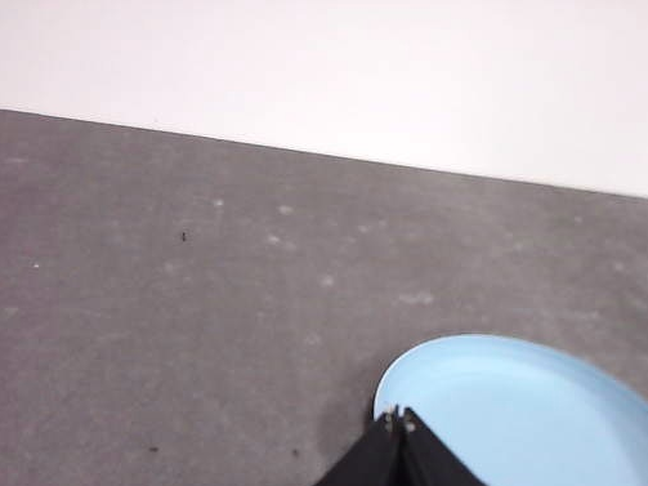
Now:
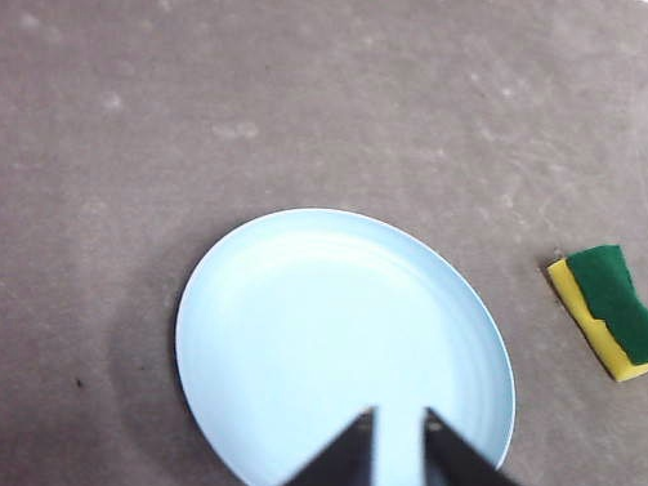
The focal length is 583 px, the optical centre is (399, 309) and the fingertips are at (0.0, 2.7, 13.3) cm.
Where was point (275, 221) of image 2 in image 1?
[450, 343]
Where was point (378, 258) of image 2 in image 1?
[544, 379]
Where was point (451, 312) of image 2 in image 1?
[625, 426]
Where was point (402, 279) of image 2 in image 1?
[571, 397]
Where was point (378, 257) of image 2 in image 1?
[544, 378]
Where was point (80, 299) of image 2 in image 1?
[299, 396]
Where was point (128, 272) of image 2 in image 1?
[335, 381]
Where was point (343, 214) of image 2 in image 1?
[506, 341]
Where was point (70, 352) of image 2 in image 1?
[289, 430]
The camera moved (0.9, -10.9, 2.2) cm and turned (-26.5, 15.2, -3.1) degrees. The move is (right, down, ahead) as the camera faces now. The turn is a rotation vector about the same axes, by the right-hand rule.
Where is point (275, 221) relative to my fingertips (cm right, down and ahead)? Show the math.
In image 1: (450, 343)
Lens distortion: small
With the camera's turn undone = (450, 343) rotated by (26.5, -15.2, 3.1) degrees = (295, 55)
Shift in y = 55 - 221 = -166 px
Pixels from centre = 55 - 309 = -254 px
Depth = (focal length * move down - pixels from centre * move ahead) / shift = (583 * (-10.9) - (-254) * 2.2) / (-166) = (-6354.7 - (-558.8)) / (-166) = -5795.9 / (-166) = 34.9 cm
Right of the camera = (x - centre x) * depth / focal length = (275 - 399) * 34.9 / 583 = -7.4 cm
Down from the camera = (y - centre y) * depth / focal length = (221 - 309) * 34.9 / 583 = -5.3 cm
From the fingertips = (right, down, depth) - fingertips = (-7.4, -5.3, 34.9) - (0.0, 2.7, 13.3) = (-7.4, -8.0, 21.6) cm
Is that point where the fingertips would close? no
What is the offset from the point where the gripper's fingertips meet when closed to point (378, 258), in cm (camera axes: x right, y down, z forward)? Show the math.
In image 1: (544, 379)
Lens distortion: small
With the camera's turn undone = (544, 379) rotated by (26.5, -15.2, 3.1) degrees = (391, 105)
Shift in y = 105 - 258 = -153 px
Pixels from centre = 105 - 309 = -204 px
Depth = (focal length * move down - pixels from centre * move ahead) / shift = (583 * (-10.9) - (-204) * 2.2) / (-153) = (-6354.7 - (-448.8)) / (-153) = -5905.9 / (-153) = 38.6 cm
Right of the camera = (x - centre x) * depth / focal length = (378 - 399) * 38.6 / 583 = -1.4 cm
Down from the camera = (y - centre y) * depth / focal length = (258 - 309) * 38.6 / 583 = -3.4 cm
From the fingertips = (right, down, depth) - fingertips = (-1.4, -3.4, 38.6) - (0.0, 2.7, 13.3) = (-1.4, -6.1, 25.3) cm
Is that point where the fingertips would close? no
